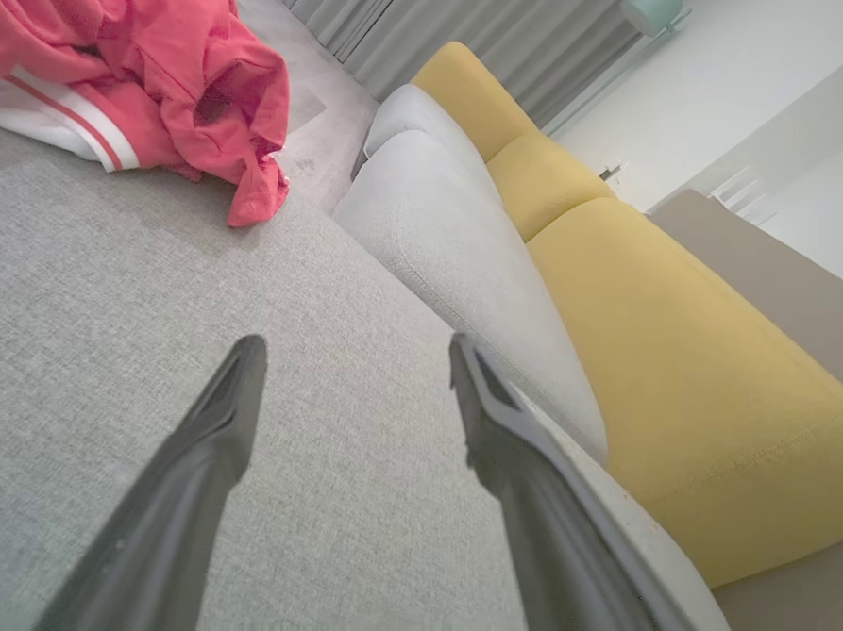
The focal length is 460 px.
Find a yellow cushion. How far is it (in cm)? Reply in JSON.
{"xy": [751, 459], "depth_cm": 69.0}
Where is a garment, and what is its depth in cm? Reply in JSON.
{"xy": [96, 52], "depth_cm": 23.8}
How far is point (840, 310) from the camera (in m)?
1.02
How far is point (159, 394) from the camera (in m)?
0.18
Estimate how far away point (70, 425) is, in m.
0.15
